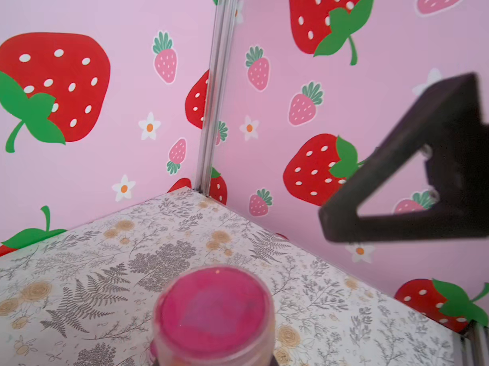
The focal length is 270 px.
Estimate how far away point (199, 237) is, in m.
0.604
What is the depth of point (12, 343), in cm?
34.7
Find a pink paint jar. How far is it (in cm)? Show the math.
Location: (200, 303)
Edge pixels: (157, 357), (272, 349)
Apparent size = √((272 − 157)² + (357 − 349)²) = 115 px
Actual size ≈ 2.8 cm
Depth = focal length × actual size / apparent size = 270 × 2.8 / 115 = 6.6 cm
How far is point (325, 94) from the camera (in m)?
0.556
